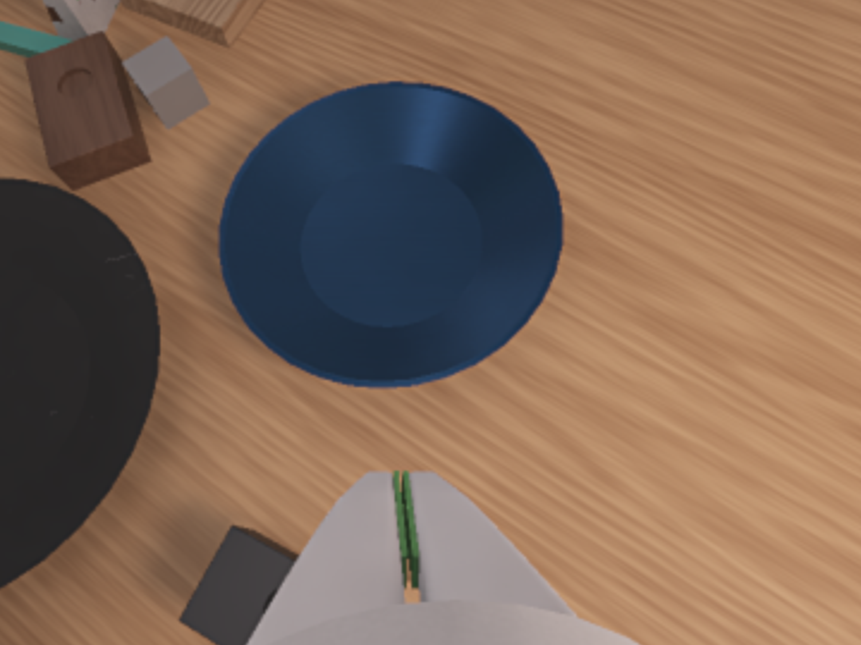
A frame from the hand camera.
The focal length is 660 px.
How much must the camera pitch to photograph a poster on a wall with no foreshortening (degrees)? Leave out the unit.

69

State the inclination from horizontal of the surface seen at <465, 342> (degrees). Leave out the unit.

33

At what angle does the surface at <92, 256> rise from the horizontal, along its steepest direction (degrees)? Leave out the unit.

32

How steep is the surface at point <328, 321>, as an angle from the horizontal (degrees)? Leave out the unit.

27

